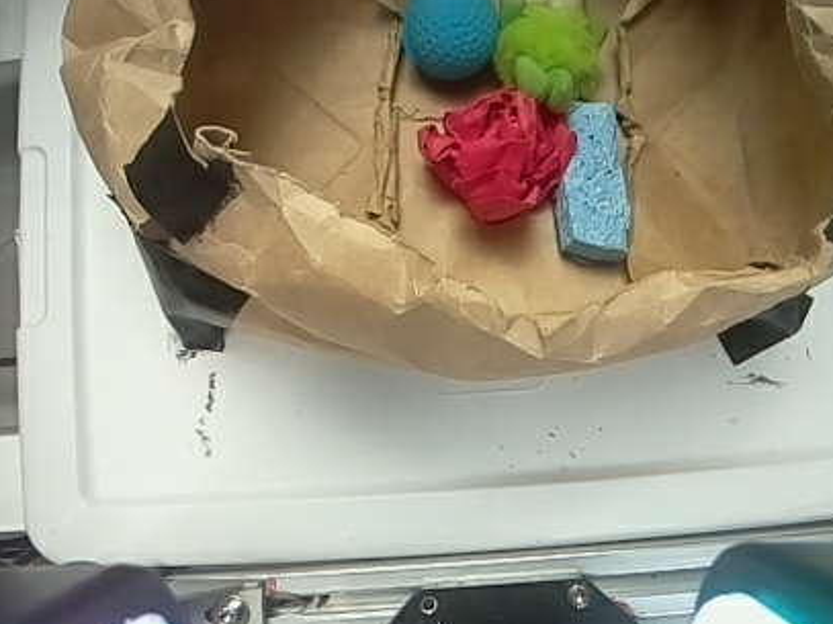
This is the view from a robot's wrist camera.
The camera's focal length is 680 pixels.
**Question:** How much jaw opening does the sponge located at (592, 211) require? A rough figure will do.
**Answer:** 0.03 m

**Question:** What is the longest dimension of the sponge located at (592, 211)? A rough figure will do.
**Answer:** 0.07 m

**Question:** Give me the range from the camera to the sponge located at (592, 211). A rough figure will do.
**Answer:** 0.28 m

